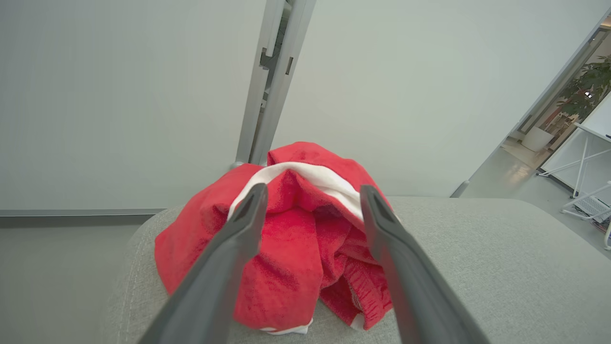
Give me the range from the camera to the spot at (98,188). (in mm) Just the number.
502
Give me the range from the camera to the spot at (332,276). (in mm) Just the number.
159
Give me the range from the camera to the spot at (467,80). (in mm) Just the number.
674
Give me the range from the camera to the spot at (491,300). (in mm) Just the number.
298
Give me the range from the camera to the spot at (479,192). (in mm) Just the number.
1867
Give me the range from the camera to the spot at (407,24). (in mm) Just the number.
508
